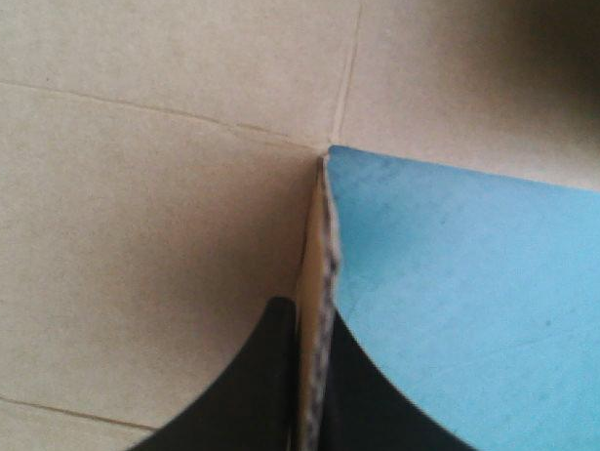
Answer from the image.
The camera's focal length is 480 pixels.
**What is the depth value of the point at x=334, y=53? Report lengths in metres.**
Roughly 0.150 m from the viewpoint.

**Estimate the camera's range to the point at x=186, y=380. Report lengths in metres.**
Roughly 0.170 m.

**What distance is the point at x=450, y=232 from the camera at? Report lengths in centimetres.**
I'd say 16.6 cm.

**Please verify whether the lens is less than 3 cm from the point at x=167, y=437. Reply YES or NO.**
NO.

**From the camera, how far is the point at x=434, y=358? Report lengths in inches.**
Roughly 6.9 in from the viewpoint.

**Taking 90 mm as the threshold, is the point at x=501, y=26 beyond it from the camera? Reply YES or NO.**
YES.

